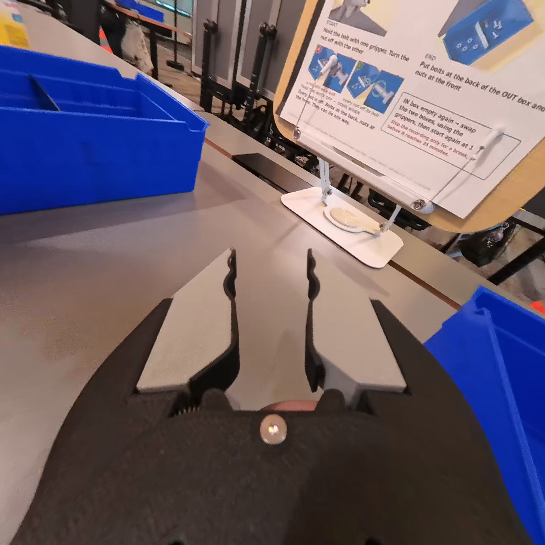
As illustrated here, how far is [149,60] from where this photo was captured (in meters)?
3.242

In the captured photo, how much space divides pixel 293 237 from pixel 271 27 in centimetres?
69.3

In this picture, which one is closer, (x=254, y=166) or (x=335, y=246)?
(x=335, y=246)

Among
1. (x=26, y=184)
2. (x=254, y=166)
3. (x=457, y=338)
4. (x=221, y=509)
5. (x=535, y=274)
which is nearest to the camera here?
(x=221, y=509)

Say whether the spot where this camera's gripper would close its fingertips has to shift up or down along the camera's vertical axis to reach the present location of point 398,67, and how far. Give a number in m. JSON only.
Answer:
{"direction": "up", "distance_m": 0.214}

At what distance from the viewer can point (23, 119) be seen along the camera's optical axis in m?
0.192

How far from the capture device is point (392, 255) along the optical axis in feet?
1.333

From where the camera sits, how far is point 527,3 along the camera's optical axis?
195mm

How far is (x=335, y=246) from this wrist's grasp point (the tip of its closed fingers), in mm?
253

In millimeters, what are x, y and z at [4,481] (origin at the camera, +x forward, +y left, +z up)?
(121, 142, -111)

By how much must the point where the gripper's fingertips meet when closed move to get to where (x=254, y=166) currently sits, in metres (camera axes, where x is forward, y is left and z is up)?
(0.361, 0.039, 0.223)

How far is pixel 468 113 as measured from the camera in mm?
234

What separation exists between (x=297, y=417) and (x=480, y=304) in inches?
9.65

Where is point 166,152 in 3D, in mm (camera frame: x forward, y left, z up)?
(294, 136, 154)

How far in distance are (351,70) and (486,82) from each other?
14.2 centimetres

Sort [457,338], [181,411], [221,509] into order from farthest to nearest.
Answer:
1. [457,338]
2. [181,411]
3. [221,509]

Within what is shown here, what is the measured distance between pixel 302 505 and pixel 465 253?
7.785ft

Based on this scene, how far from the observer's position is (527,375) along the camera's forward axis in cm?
22.0

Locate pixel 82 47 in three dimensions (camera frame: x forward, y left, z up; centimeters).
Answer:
(80.0, 66.5, 78.7)

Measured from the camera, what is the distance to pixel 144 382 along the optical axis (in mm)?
62

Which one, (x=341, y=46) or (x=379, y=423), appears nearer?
(x=379, y=423)

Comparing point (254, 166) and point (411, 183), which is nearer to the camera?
point (411, 183)

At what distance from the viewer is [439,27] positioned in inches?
9.00

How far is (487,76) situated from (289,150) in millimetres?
2115

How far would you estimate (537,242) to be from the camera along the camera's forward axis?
511mm

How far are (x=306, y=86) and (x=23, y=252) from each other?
14.99 inches

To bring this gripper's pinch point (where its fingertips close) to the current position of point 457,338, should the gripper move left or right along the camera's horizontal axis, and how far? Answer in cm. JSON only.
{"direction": "right", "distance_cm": 16.1}
